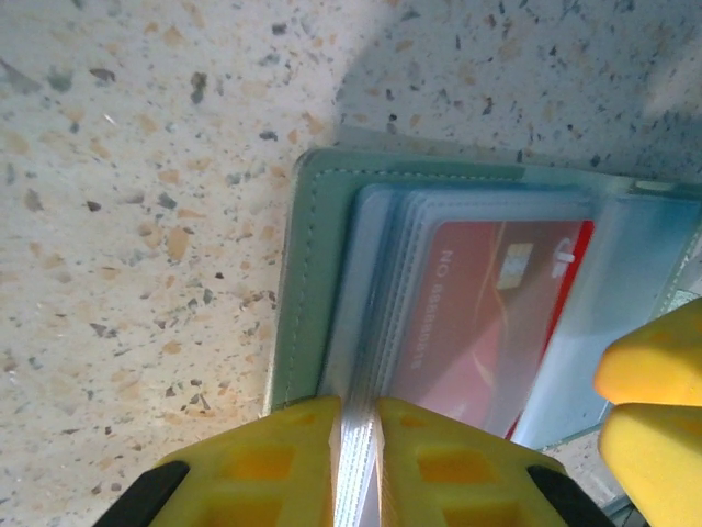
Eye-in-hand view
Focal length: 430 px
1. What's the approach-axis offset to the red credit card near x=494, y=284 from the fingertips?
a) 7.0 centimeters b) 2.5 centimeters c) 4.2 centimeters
b)
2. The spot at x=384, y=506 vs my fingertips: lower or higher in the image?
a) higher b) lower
b)
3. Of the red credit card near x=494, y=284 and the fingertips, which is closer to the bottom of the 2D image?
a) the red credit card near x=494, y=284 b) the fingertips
b)
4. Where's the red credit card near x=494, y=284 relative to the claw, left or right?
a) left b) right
b)
